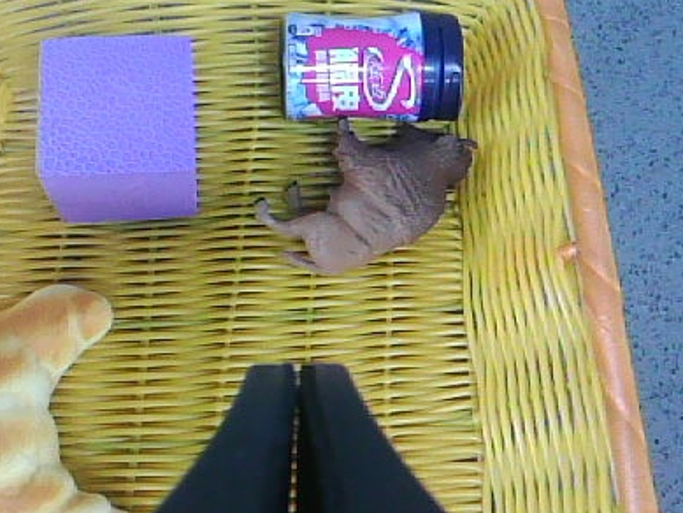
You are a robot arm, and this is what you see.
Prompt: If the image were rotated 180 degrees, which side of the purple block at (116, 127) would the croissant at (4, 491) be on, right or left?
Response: right

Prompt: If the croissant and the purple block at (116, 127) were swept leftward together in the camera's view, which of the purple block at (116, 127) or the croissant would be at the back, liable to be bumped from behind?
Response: the purple block

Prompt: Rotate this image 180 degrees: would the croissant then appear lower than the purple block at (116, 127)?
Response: no

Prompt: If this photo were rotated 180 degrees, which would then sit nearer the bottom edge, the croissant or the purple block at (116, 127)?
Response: the purple block

